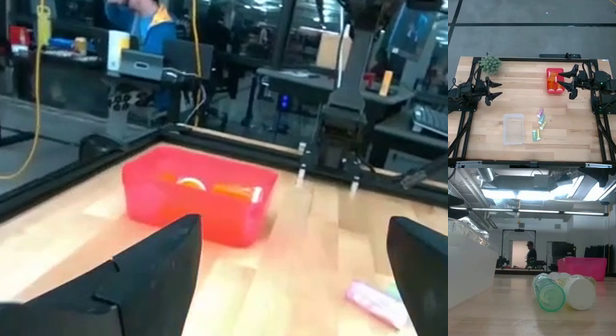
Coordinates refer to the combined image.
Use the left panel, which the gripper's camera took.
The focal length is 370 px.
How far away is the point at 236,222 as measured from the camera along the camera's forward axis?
43.2cm

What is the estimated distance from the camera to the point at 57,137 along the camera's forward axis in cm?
303.3

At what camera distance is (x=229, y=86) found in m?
3.407

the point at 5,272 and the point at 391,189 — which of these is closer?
the point at 5,272

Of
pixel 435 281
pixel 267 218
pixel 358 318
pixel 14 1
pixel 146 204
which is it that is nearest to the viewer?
pixel 435 281

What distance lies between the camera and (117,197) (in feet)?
1.748

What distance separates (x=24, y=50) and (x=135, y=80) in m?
0.720

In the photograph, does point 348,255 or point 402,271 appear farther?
point 348,255

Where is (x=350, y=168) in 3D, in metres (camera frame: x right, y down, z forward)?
(0.254, 0.001, 0.721)

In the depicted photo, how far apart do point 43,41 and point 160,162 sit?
208.4 cm

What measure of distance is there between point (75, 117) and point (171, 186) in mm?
3418

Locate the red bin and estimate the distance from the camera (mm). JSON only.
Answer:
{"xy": [199, 199], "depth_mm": 436}

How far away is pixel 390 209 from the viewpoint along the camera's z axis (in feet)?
2.067

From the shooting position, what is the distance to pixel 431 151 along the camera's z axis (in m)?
0.976

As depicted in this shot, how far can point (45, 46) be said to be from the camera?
7.325 feet

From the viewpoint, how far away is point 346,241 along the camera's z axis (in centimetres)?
50.1

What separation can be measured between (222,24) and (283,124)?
3.436 ft

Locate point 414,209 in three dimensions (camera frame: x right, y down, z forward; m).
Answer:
(0.350, 0.077, 0.647)
